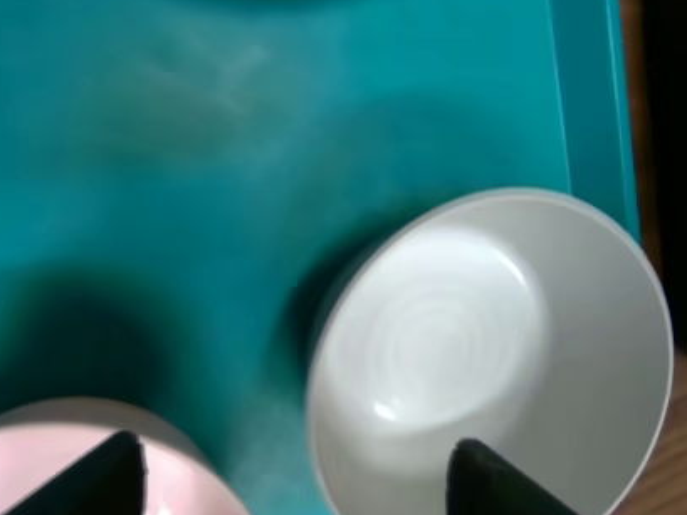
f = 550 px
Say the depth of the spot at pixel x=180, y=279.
About 17.7 cm
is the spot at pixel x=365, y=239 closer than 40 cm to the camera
Yes
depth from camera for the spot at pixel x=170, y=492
About 17.6 cm
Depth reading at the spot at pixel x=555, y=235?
About 18.3 cm
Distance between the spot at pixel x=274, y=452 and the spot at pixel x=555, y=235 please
About 12.2 cm
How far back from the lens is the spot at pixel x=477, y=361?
About 20.8 cm
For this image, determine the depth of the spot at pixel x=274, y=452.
About 19.4 cm
